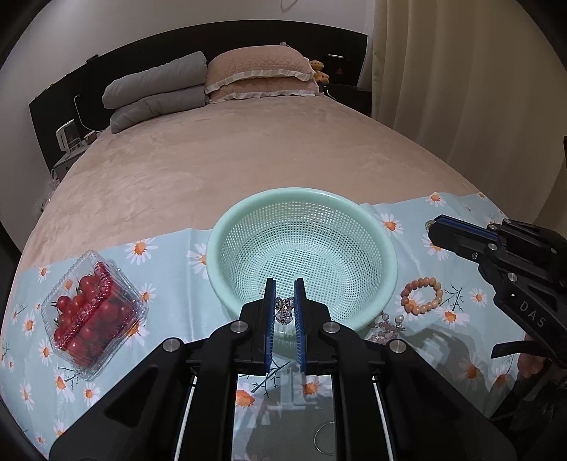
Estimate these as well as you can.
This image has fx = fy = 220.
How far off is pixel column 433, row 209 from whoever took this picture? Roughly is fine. 15 inches
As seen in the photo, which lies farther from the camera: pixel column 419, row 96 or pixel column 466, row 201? pixel column 419, row 96
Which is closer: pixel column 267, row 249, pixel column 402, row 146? pixel column 267, row 249
